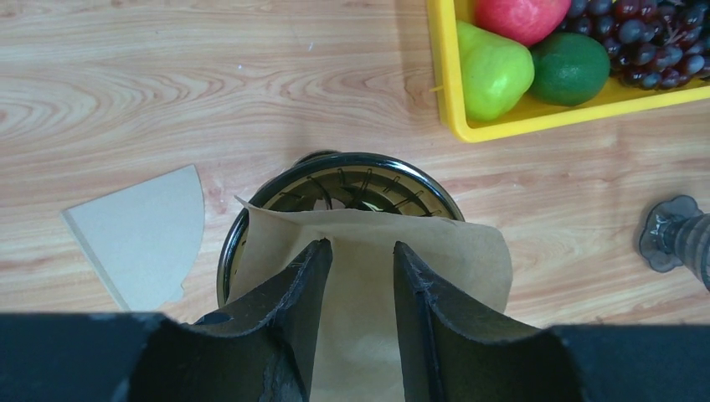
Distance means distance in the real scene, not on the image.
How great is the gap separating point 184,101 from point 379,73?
6.89 inches

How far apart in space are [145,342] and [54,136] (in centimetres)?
35.7

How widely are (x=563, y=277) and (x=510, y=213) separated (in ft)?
0.371

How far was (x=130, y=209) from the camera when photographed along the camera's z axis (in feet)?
1.035

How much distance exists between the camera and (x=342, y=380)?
14.7 cm

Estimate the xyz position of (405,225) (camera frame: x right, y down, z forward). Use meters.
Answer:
(0.017, 0.008, 0.137)

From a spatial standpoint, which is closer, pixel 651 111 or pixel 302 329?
pixel 302 329

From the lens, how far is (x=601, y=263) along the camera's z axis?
17.15 inches

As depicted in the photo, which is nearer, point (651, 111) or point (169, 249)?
point (169, 249)

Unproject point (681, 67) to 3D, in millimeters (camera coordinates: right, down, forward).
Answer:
(318, -136, 355)

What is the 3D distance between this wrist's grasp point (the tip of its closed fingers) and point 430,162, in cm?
23.6

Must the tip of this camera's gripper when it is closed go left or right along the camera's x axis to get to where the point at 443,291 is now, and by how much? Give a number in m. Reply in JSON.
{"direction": "right", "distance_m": 0.022}

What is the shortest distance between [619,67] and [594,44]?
0.070 m

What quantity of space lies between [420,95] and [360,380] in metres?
0.276

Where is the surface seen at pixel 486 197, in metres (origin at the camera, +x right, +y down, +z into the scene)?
(0.134, -0.008, 0.387)

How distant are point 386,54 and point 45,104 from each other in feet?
0.945

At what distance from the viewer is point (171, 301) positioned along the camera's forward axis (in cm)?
33.9

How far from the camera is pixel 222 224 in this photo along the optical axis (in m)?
0.335

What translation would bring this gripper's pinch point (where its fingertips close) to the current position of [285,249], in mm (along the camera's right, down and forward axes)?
(-28, 0, -11)

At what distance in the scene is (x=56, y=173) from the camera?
29.9 centimetres

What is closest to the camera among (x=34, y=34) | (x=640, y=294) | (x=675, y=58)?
(x=34, y=34)

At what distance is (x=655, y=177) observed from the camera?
1.405 feet

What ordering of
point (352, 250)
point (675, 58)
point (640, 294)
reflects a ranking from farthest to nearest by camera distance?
point (640, 294) > point (675, 58) > point (352, 250)

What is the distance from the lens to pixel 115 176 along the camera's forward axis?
309mm

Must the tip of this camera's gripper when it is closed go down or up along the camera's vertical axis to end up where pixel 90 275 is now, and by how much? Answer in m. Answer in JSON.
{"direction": "down", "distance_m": 0.047}

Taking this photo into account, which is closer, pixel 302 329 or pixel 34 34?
pixel 302 329

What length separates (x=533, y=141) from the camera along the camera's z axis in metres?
0.386
